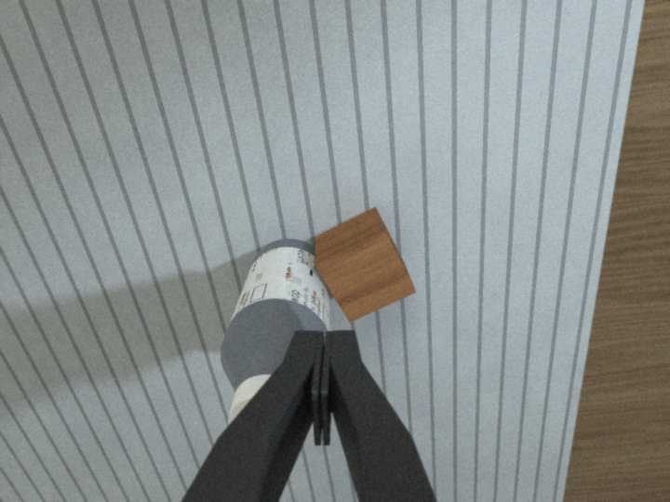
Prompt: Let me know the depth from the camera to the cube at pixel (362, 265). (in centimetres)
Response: 24.1 centimetres

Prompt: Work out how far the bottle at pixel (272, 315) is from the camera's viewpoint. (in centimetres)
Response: 19.5 centimetres

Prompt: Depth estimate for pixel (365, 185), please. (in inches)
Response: 10.6 inches

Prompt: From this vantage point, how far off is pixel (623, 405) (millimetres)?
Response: 1173 millimetres

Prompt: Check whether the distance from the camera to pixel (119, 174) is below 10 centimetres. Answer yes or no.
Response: no

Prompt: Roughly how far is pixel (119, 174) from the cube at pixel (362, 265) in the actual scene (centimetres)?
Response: 16.8 centimetres

